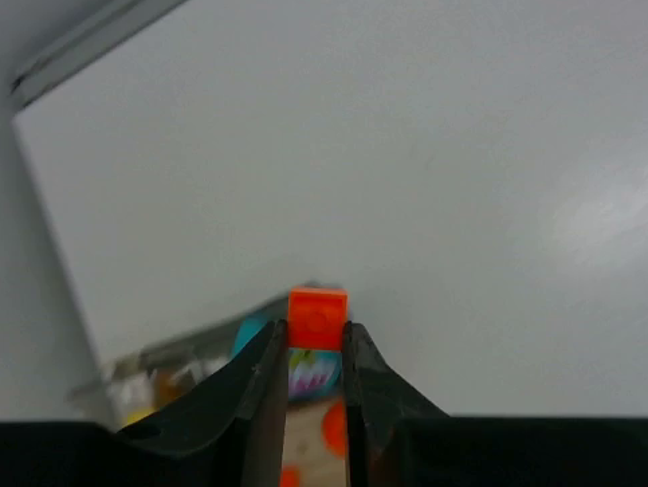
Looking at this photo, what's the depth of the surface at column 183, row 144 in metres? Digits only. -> 0.476
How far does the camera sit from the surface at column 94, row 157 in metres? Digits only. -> 0.505
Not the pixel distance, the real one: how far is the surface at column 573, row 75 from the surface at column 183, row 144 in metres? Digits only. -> 0.322
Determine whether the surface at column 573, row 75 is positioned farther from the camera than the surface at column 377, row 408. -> Yes.
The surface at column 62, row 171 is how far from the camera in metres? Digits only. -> 0.517
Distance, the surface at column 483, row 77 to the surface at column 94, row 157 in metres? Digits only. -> 0.357
